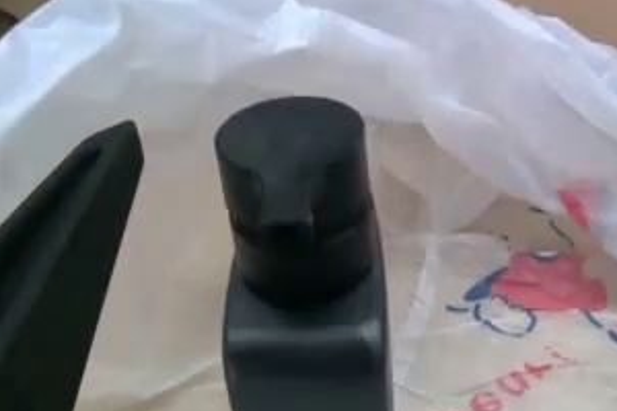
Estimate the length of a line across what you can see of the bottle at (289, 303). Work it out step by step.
Actual size ≈ 3.5 cm
Edges: (227, 306), (385, 300)
Apparent size = √((385 - 227)² + (306 - 300)²) = 158 px
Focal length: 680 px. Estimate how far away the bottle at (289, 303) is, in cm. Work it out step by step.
Depth = focal length × actual size / apparent size = 680 × 3.5 / 158 = 15.1 cm
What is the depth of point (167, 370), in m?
0.24
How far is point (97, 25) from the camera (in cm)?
19.0
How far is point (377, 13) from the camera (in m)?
0.27
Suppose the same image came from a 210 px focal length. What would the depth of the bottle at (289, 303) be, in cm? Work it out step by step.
Depth = focal length × actual size / apparent size = 210 × 3.5 / 158 = 4.7 cm
